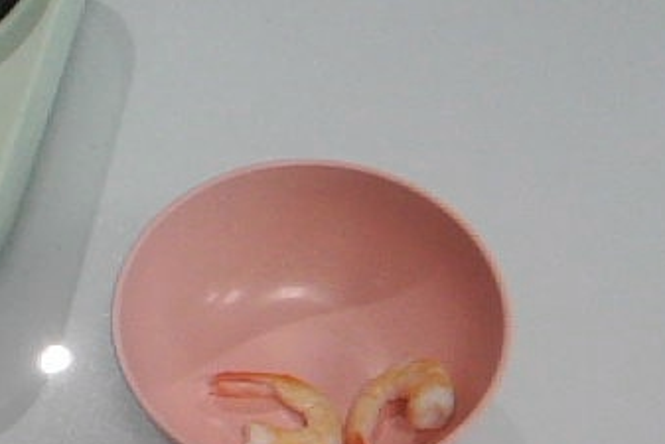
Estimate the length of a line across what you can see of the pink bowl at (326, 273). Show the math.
Physical size: about 13.0 cm
Edges: (132, 250), (487, 398)
Size in the image = sqrt((487 - 132)^2 + (398 - 250)^2) = 385 px
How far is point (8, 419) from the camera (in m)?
0.371
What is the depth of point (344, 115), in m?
0.452
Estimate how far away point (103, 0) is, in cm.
50.2
